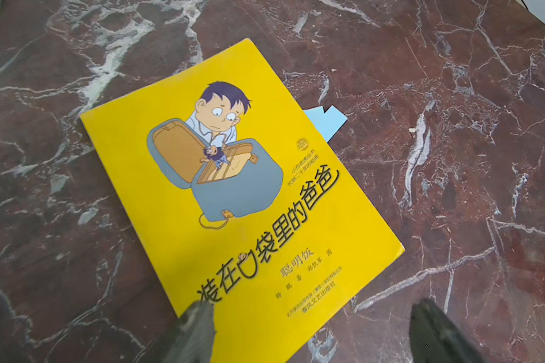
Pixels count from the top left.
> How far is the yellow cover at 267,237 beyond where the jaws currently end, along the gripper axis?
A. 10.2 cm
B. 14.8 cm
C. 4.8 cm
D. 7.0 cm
A.
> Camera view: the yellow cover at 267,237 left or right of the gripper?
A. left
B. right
A.
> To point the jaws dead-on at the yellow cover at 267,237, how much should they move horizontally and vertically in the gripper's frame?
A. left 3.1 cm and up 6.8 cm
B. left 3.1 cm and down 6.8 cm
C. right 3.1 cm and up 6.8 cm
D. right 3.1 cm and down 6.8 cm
B.
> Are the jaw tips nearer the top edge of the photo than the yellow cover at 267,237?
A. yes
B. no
B.
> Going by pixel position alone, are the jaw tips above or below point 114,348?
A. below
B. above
B.
